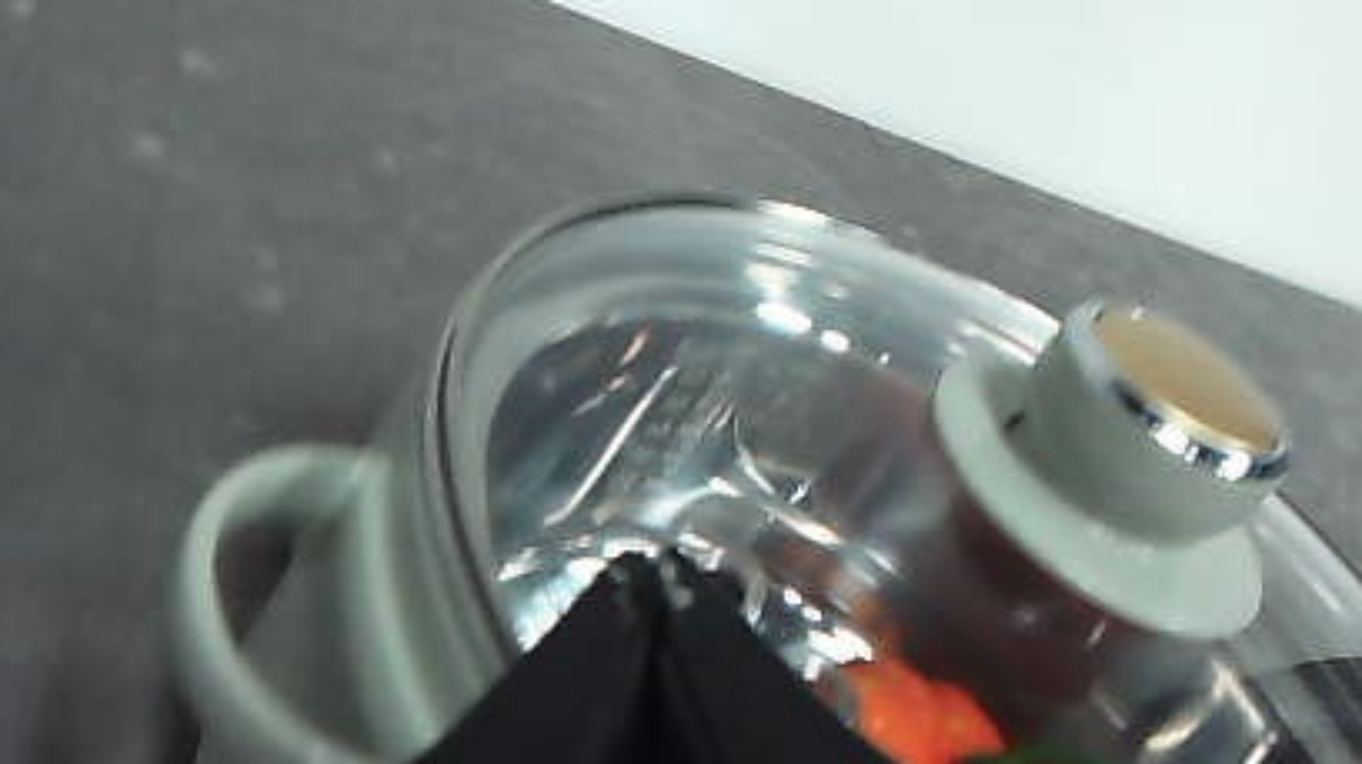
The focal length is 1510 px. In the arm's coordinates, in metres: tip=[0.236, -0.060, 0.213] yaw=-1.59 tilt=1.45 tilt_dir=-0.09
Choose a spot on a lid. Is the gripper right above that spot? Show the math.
Lid: at (999, 522)
Spot straight below the gripper: below the picture
Gap right in the picture ≈ 0.090 m
Gap up in the picture ≈ 0.120 m
Picture right, in the arm's axes = (cos(yaw), sin(yaw)) = (cos(-1.59), sin(-1.59)) = (-0.019, -1.000)
Picture up, in the arm's axes = (-sin(yaw), cos(yaw)) = (1.000, -0.019)
Move = gap right · picture right + gap up · picture up = 0.090 · (-0.019, -1.000) + 0.120 · (1.000, -0.019) = (0.118, -0.092) m
Target = tip + move = (0.236, -0.060) + (0.118, -0.092) = (0.354, -0.152) m
Distance to move = √(0.118² + (-0.092)²) = 0.150 m
Lined up (within 0.02 m)? 0.150 ≥ 0.02, so no
